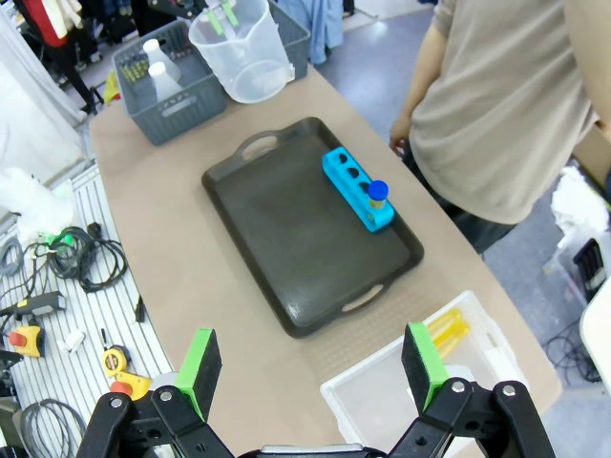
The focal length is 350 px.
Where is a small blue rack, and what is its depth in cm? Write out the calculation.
Position in the image: (340, 166)
Opposite edges: (330, 152), (386, 225)
Span in the image = sqrt((386 - 330)^2 + (225 - 152)^2) = 92 px
Actual span: about 17.6 cm
Distance = focal length * actual span / span in the image = 350 * 17.6 / 92 = 67.0 cm
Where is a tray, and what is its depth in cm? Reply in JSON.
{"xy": [319, 267], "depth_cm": 62.1}
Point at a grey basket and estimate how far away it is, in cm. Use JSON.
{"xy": [164, 119], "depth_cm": 69.8}
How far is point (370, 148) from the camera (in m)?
0.719
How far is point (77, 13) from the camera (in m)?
1.211
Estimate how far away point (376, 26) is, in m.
2.226
